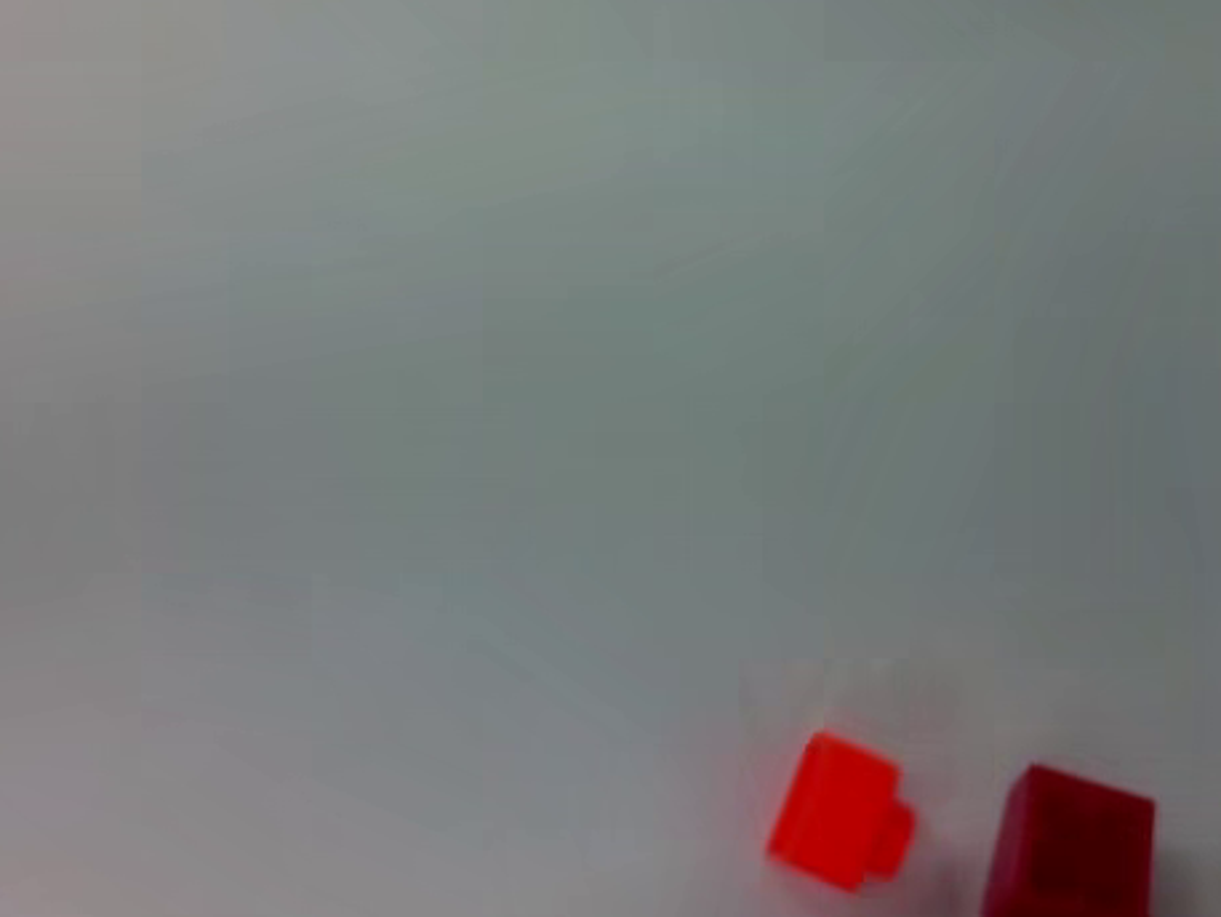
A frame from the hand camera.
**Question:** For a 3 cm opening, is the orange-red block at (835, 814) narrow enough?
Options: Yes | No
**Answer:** Yes

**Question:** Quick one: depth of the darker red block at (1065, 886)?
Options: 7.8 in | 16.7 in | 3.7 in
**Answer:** 7.8 in

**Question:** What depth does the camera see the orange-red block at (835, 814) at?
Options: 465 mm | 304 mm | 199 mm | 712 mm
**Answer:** 199 mm

